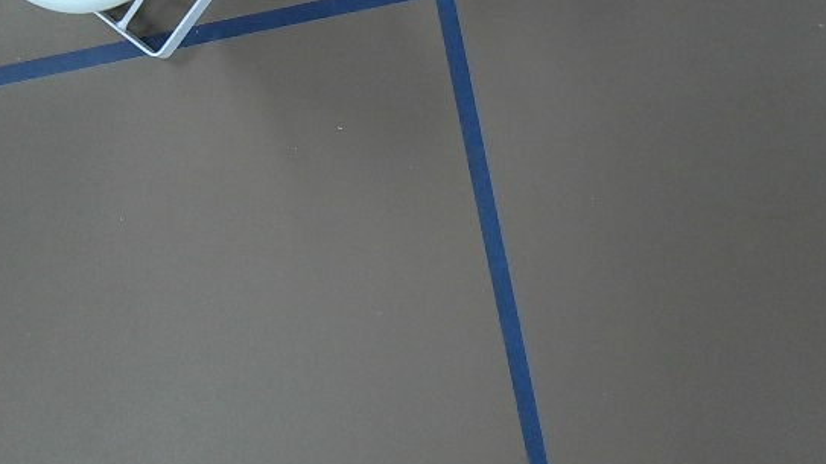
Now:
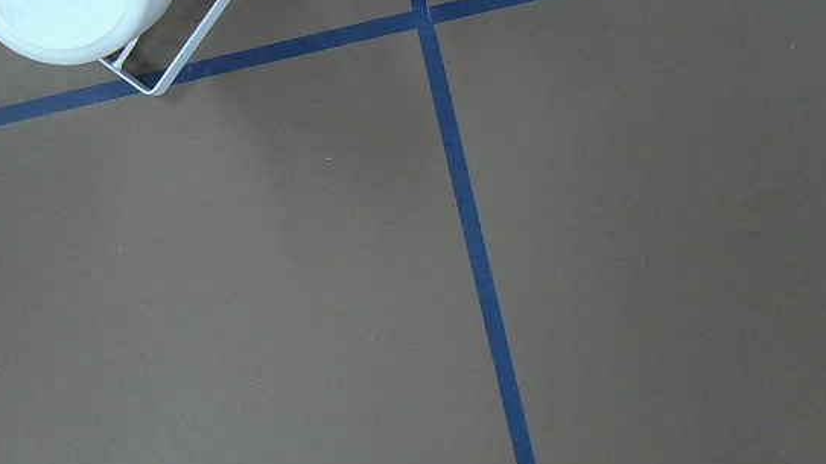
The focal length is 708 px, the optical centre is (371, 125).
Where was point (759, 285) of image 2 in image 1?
[779, 268]
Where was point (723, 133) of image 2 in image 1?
[747, 111]
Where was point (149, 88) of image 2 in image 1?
[155, 51]
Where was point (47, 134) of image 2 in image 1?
[48, 95]
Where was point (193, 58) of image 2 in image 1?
[202, 20]
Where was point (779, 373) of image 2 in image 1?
[795, 359]
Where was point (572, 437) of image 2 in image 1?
[582, 419]
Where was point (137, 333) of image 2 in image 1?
[138, 303]
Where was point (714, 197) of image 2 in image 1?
[736, 177]
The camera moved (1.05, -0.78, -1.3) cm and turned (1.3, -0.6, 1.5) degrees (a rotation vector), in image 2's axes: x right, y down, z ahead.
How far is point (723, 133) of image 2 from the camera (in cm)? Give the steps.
Match in image 1: (747, 111)
Lens distortion: small
Without the rotation = (747, 111) rotated by (-1.3, 0.6, -1.5) degrees = (756, 117)
Parallax in x = 756 - 723 = 33 px
Pixels from centre = 756 - 371 = 385 px
Depth = (focal length * move right - pixels from centre * move ahead) / parallax = (708 * 1.05 - 385 * (-1.3)) / 33 = (743.4 - (-500.5)) / 33 = 1243.9 / 33 = 37.7 cm
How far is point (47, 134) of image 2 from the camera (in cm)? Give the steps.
Match in image 1: (48, 95)
Lens distortion: small
Without the rotation = (48, 95) rotated by (-1.3, 0.6, -1.5) degrees = (57, 120)
Parallax in y = 120 - 134 = -14 px
Pixels from centre = 120 - 125 = -5 px
Depth = (focal length * move down - pixels from centre * move ahead) / parallax = (708 * (-0.78) - (-5) * (-1.3)) / (-14) = (-552.24 - 6.5) / (-14) = -558.74 / (-14) = 39.9 cm
